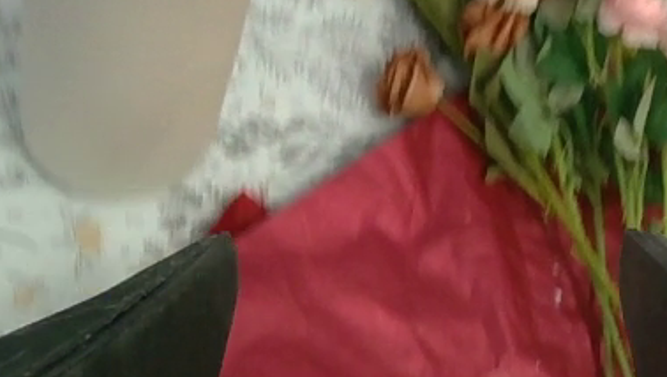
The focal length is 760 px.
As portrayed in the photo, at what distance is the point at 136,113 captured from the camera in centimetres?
33.3

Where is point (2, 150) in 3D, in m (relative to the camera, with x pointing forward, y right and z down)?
(0.422, -0.170, -0.020)

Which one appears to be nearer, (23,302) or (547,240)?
(23,302)

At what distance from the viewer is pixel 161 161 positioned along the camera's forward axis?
39.0 cm

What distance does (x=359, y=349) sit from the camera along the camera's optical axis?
0.432m

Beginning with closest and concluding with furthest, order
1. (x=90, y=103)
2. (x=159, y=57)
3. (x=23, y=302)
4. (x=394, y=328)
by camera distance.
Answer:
(x=159, y=57)
(x=90, y=103)
(x=23, y=302)
(x=394, y=328)

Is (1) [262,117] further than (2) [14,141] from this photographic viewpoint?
Yes

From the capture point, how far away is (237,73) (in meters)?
0.476

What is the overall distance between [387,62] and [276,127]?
0.263ft

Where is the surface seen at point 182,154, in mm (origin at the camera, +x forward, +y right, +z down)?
(396, -74, -18)

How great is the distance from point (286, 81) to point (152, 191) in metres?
0.111

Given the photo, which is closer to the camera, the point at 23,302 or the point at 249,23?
the point at 23,302

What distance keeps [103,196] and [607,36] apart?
327 millimetres

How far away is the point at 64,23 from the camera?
288mm

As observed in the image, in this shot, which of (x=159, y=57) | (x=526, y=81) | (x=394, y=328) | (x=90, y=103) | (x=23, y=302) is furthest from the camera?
(x=526, y=81)

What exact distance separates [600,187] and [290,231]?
0.218 m

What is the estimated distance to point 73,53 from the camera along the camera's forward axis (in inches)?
11.82

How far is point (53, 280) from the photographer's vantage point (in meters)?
0.408

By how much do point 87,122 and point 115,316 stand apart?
0.259 metres

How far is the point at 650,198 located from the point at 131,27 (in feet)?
1.209

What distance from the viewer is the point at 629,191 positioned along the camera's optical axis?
47.4 cm

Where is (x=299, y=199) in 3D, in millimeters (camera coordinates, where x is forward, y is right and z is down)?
(447, -18, 6)

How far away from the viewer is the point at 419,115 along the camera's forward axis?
1.638ft
